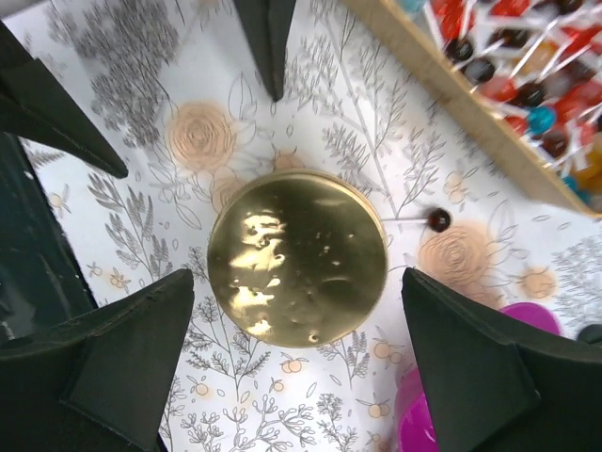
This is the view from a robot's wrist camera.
**How far must I translate sideways so my jaws align with the pink scoop at (415, 432) in cm? Tell me briefly.**
About 7.1 centimeters right, I think.

**Under 4 centimeters from my fingertips to the gold lid at (297, 251)?**
Yes.

